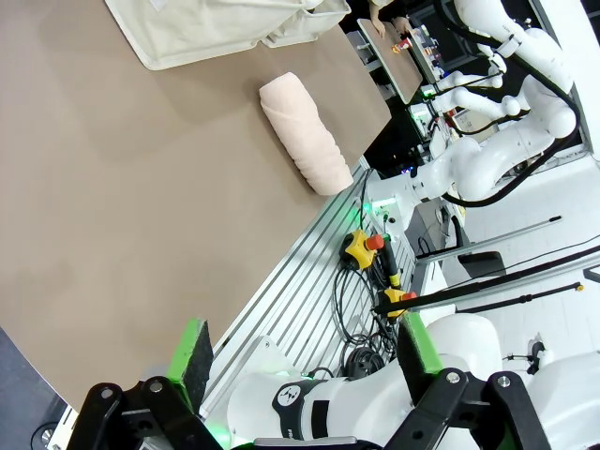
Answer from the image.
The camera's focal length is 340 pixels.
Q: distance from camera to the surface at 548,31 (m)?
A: 2.69 m
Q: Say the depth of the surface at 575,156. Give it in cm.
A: 329 cm
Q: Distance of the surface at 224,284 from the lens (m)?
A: 0.39 m
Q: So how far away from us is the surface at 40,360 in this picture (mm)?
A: 209 mm
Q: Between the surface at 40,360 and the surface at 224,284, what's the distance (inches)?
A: 9 in
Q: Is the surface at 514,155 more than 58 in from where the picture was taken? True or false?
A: False
